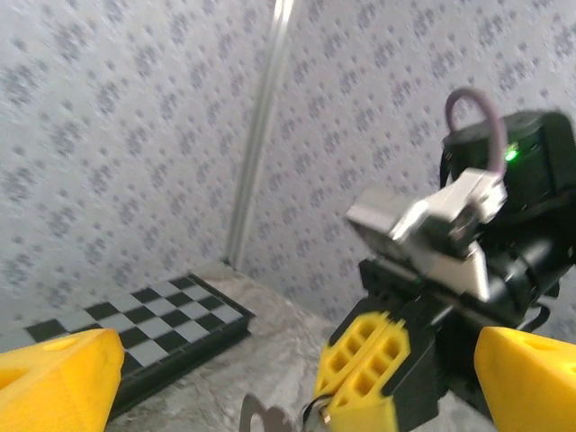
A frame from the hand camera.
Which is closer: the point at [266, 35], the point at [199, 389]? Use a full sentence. Between the point at [266, 35] and the point at [199, 389], the one closer to the camera is the point at [199, 389].
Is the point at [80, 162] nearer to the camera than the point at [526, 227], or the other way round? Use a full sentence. The point at [526, 227] and the point at [80, 162] differ in depth, and the closer of them is the point at [526, 227].
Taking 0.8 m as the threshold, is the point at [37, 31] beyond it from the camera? no
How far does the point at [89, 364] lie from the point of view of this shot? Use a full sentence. The camera is separated from the point at [89, 364] by 0.081 m.
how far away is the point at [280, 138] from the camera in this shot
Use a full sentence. Along the camera's viewing axis, the point at [280, 138] is 0.847 m out.
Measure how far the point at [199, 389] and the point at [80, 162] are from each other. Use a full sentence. The estimated distance from the point at [80, 162] to the point at [199, 389] is 0.385 m.
